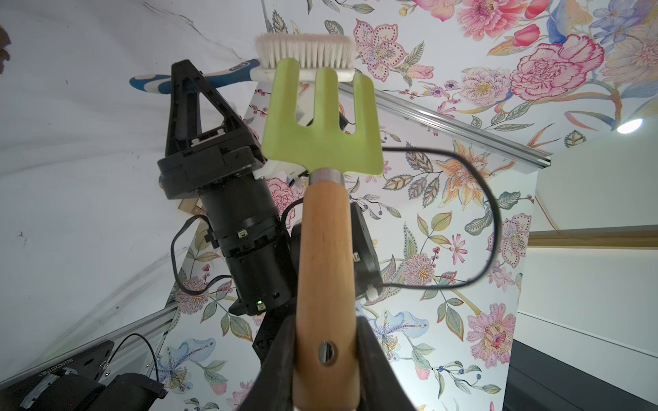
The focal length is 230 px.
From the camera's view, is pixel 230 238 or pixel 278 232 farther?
pixel 278 232

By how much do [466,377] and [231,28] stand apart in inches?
39.46

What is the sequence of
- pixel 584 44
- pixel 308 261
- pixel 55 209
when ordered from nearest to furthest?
pixel 308 261, pixel 55 209, pixel 584 44

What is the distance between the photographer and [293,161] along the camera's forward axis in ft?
0.361

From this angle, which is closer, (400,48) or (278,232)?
(278,232)

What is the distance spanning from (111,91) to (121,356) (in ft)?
1.518

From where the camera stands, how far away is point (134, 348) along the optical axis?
479 mm

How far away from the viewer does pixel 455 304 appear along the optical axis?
68.3cm

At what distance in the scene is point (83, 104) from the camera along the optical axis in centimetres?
24.9

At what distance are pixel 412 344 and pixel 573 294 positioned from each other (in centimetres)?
164.7

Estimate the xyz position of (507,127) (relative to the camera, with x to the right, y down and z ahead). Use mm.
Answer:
(553, -210, 703)

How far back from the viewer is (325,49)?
0.147 meters

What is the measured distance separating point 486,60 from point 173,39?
64.5 cm

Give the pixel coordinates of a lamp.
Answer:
[629,125]

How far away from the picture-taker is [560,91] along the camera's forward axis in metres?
0.549

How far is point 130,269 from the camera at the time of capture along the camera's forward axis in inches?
15.73

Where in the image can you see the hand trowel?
(326,249)

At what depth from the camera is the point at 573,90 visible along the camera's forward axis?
0.539m

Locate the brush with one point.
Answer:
(306, 49)

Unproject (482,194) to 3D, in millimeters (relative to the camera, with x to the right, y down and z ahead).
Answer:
(508, -20, 748)
